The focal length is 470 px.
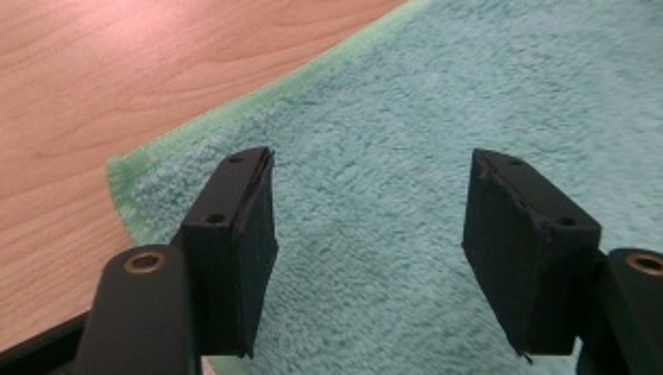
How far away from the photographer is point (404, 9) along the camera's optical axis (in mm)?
181

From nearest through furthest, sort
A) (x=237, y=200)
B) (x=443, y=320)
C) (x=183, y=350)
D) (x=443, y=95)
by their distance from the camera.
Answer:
(x=183, y=350)
(x=237, y=200)
(x=443, y=320)
(x=443, y=95)

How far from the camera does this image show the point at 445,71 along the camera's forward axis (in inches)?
6.62

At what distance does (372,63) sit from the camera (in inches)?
6.58

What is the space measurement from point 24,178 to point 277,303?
90mm

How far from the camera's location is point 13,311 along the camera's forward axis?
0.123 metres

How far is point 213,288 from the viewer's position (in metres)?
0.076

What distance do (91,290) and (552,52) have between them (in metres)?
0.175

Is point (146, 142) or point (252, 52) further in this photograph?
point (252, 52)

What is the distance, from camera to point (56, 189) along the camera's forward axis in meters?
0.141

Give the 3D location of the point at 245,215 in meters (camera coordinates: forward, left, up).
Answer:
(0.080, 0.015, -0.005)

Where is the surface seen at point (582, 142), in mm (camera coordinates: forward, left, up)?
(154, -84, 15)

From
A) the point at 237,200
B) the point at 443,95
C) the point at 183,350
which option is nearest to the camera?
the point at 183,350

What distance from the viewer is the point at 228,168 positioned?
3.65 inches

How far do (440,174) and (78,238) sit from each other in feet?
0.351

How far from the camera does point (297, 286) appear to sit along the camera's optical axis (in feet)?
0.383

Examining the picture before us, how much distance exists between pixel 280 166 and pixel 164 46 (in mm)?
71

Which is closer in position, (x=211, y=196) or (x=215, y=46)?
(x=211, y=196)

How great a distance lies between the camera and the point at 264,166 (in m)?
0.096

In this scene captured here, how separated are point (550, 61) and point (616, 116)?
0.031 metres

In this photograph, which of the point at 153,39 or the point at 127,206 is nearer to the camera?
the point at 127,206

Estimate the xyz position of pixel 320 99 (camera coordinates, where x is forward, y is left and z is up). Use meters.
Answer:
(0.158, 0.004, 0.030)

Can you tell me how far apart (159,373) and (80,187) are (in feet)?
0.353
